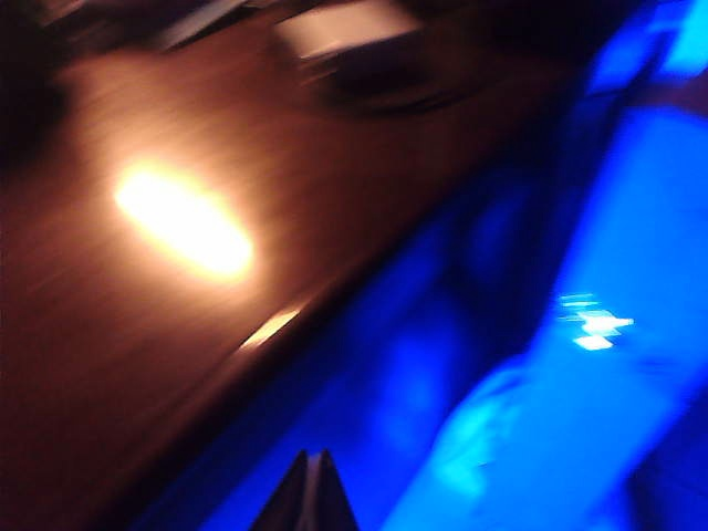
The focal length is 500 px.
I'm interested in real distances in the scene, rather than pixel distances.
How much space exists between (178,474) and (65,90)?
1.160ft

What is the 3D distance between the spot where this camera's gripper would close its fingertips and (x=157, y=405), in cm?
12.9

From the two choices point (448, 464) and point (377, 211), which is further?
point (448, 464)

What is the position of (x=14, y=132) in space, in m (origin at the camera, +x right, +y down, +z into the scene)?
(-0.247, -0.094, 0.361)

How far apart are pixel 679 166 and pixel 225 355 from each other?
0.928ft

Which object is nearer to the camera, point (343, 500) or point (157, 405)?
point (343, 500)

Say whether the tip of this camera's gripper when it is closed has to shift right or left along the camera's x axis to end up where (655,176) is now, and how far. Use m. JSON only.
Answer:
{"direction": "right", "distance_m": 0.194}

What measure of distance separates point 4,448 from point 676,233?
376mm

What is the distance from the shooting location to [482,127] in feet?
1.14

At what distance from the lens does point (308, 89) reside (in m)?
0.40

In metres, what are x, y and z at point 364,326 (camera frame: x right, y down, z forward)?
(0.002, 0.034, 0.270)

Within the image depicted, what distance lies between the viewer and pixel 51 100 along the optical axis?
0.40m

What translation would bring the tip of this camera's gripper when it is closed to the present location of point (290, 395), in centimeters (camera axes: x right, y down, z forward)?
(-2.4, 2.4, 13.8)

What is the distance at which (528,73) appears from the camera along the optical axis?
40.3 centimetres

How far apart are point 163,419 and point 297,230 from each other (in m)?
0.12

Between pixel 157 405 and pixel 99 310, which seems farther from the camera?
pixel 99 310

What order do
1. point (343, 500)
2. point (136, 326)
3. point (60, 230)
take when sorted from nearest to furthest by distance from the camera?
point (343, 500) → point (136, 326) → point (60, 230)

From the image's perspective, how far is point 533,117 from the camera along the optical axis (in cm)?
35.9

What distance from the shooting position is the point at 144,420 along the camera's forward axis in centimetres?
19.7

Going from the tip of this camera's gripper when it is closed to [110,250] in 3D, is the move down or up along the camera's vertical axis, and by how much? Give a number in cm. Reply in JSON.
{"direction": "up", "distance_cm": 4.4}

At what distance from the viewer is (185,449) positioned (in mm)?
191

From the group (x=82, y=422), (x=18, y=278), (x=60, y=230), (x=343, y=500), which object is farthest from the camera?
(x=60, y=230)

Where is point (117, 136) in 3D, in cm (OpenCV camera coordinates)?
(-16.9, -8.9, 35.2)

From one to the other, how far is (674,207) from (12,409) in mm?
370

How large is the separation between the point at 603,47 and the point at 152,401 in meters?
0.45

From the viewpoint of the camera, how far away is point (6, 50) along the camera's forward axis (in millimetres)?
359

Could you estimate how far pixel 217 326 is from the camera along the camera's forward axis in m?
0.23
